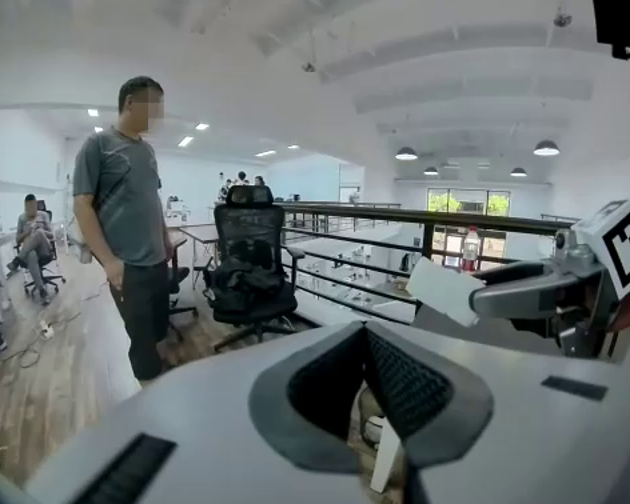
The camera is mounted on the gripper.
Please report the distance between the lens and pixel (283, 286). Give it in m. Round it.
1.47 metres.
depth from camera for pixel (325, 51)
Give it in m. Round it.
2.48 metres.
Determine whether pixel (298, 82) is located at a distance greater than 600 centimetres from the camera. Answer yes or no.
No.
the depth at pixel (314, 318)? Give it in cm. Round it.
172 centimetres.
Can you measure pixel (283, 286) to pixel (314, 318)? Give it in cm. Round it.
46 centimetres.
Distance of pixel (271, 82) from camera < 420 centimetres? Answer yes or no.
Yes.
